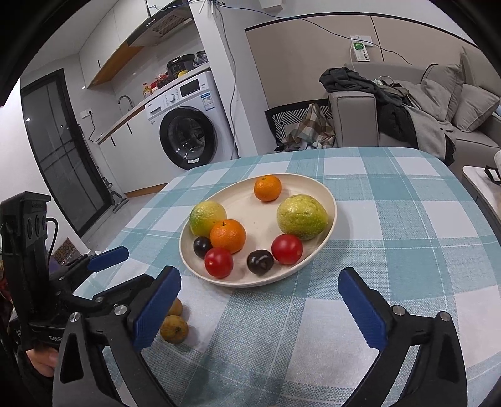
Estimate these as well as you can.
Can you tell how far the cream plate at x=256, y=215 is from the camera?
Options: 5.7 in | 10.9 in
10.9 in
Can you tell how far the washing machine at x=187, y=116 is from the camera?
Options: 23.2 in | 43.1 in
43.1 in
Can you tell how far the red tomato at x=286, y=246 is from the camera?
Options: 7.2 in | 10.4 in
7.2 in
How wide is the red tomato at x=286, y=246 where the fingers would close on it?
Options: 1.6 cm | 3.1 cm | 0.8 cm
3.1 cm
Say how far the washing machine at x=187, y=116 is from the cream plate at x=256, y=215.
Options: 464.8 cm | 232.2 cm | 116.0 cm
116.0 cm
